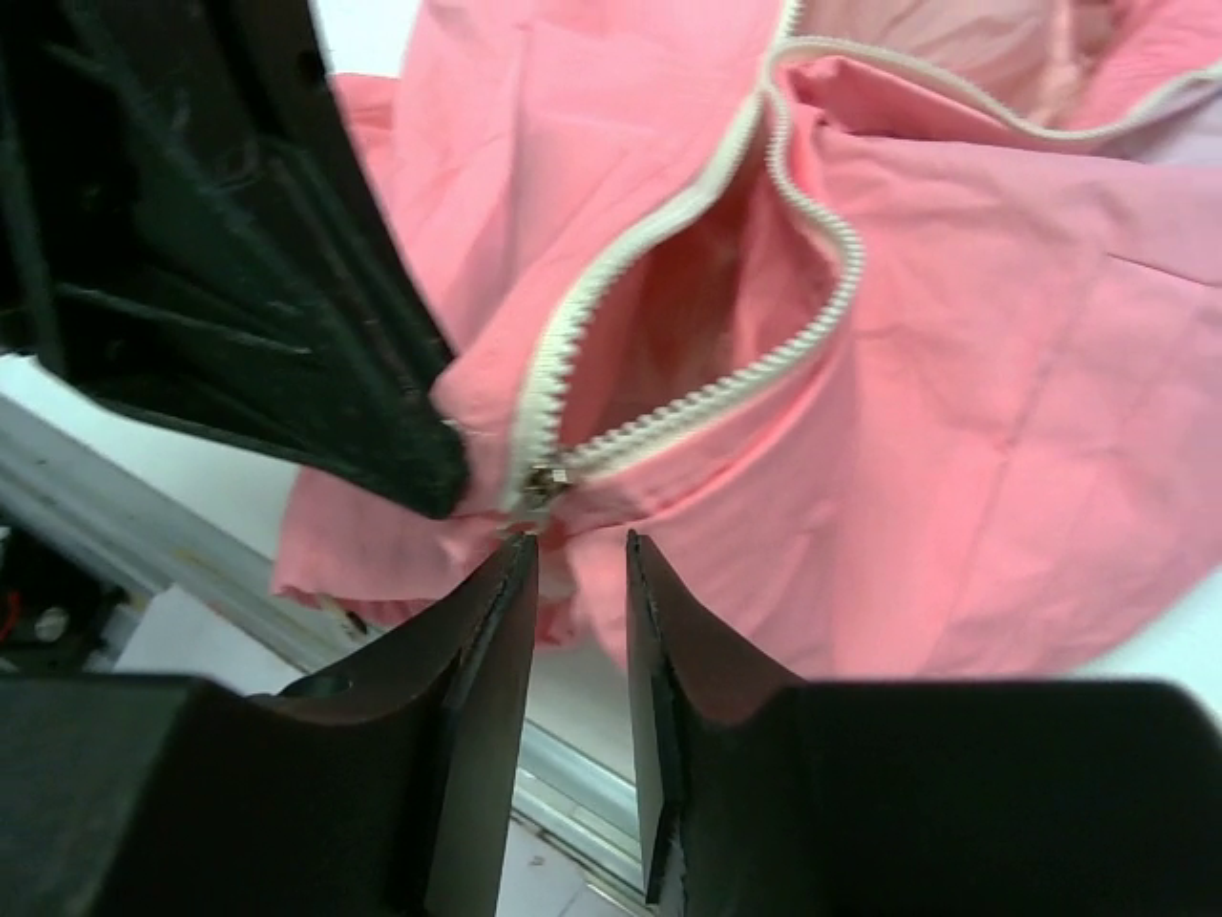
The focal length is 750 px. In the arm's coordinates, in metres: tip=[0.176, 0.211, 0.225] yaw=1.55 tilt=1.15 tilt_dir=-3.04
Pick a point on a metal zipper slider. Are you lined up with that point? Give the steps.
Metal zipper slider: at (541, 480)
Spot straight below the gripper: (595, 559)
Offset right in the image: about -0.005 m
Offset up in the image: about 0.013 m
Image right, in the arm's axes = (cos(yaw), sin(yaw)) = (cos(1.55), sin(1.55)) = (0.021, 1.000)
Image up, in the arm's axes = (-sin(yaw), cos(yaw)) = (-1.000, 0.021)
Move = offset right * image right + offset up * image up = -0.005 * (0.021, 1.000) + 0.013 * (-1.000, 0.021) = (-0.013, -0.005) m
New position = tip + move = (0.176, 0.211) + (-0.013, -0.005) = (0.163, 0.206) m
Length of the move = sqrt((-0.013)^2 + (-0.005)^2) = 0.014 m
Lined up (within 0.02 m)? 0.014 < 0.02, so yes
